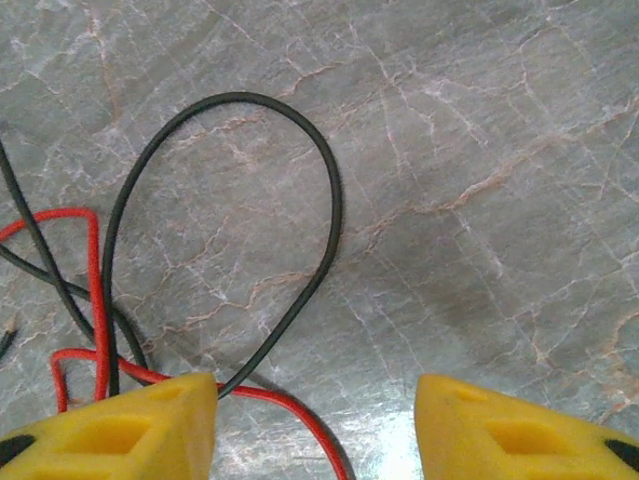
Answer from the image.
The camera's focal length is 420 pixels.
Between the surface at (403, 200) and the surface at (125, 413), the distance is 9 centimetres.
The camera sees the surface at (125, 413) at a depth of 7 centimetres.
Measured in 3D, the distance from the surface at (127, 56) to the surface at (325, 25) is 7 centimetres.
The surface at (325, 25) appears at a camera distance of 13 centimetres.
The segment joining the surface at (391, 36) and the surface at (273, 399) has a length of 12 centimetres.
